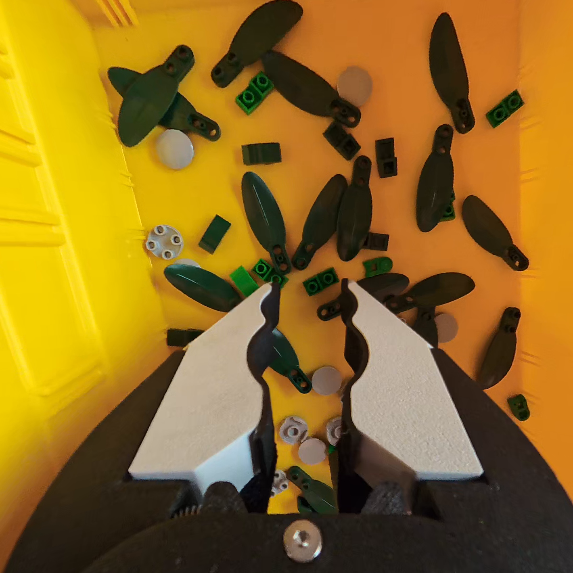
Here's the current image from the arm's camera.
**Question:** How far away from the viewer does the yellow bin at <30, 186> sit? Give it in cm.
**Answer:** 10 cm

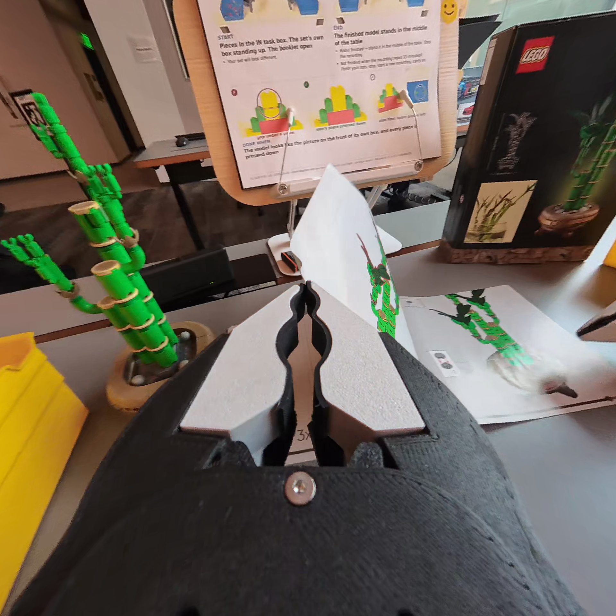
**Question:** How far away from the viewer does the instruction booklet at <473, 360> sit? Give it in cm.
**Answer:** 27 cm

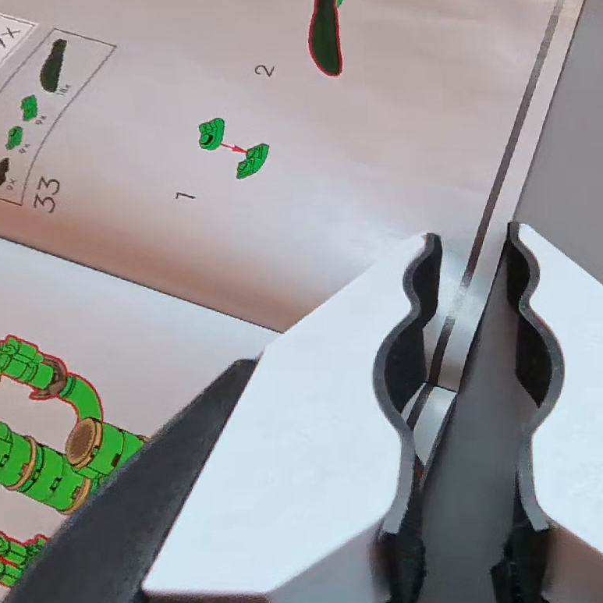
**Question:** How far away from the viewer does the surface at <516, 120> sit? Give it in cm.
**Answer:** 15 cm

